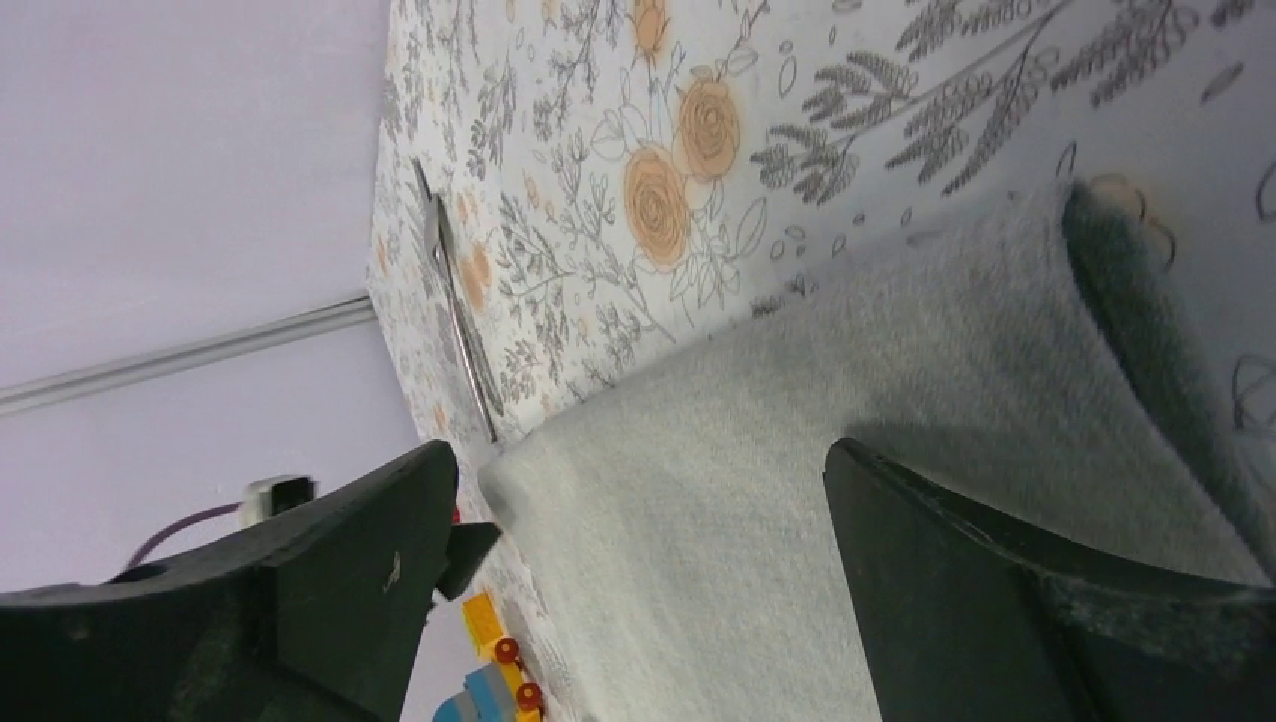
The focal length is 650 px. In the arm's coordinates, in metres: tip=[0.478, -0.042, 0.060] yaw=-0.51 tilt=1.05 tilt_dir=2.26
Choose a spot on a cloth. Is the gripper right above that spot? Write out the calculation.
Cloth: pixel (945, 360)
Spot straight below the gripper: (807, 383)
Error right in the image ≈ 0.036 m
Error up in the image ≈ 0.026 m
Image right, in the arm's axes = (cos(yaw), sin(yaw)) = (cos(-0.51), sin(-0.51)) = (0.873, -0.488)
Image up, in the arm's axes = (-sin(yaw), cos(yaw)) = (0.488, 0.873)
Move = error right × image right + error up × image up = 0.036 × (0.873, -0.488) + 0.026 × (0.488, 0.873) = (0.044, 0.005) m
New position = tip + move = (0.478, -0.042) + (0.044, 0.005) = (0.522, -0.037) m
Length of the move = √(0.044² + 0.005²) = 0.044 m
Lined up (within 0.02 m)? 0.044 ≥ 0.02, so no
